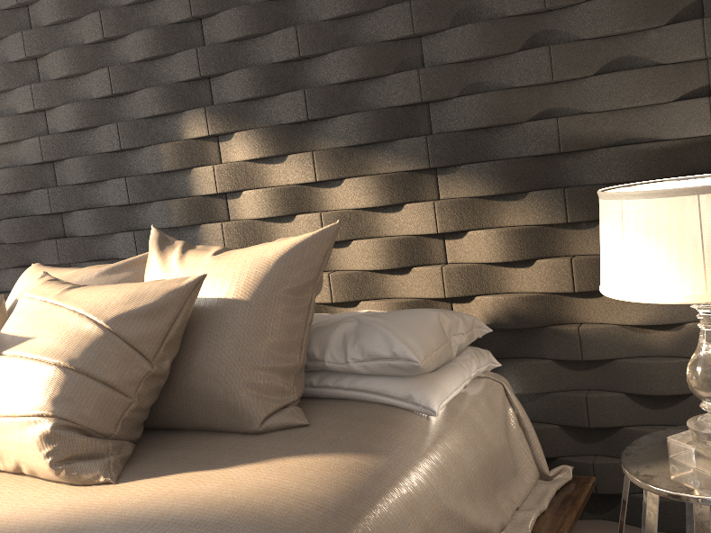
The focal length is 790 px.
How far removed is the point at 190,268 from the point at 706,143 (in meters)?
1.39

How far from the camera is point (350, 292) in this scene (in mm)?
2581

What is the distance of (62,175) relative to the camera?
10.3ft

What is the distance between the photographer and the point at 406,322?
6.99ft

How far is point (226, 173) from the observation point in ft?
8.96

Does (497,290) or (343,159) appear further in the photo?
(343,159)

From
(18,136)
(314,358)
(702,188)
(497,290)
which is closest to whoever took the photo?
(702,188)

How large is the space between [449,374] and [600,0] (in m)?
1.08

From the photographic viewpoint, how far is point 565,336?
226 cm

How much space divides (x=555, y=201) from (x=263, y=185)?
1.01m

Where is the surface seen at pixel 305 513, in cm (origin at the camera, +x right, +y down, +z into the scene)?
(-9, 46, 151)

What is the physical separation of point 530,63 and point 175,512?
1.47 metres

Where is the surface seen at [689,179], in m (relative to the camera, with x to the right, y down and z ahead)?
(0.81, -0.21, 1.87)

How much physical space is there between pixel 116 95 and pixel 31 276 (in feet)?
2.67

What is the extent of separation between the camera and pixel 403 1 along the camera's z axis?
2.36 metres

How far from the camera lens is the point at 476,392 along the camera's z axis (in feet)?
7.05

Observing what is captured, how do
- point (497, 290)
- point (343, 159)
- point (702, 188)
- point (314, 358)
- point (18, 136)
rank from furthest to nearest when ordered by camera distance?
point (18, 136) > point (343, 159) > point (497, 290) > point (314, 358) > point (702, 188)

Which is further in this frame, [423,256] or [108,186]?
[108,186]

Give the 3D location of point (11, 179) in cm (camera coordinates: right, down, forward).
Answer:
(-135, -34, 322)

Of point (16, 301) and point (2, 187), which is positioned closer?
point (16, 301)

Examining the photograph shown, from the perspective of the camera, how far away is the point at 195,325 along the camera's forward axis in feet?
6.57

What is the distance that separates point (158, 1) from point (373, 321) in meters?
1.45

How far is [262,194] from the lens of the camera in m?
2.66
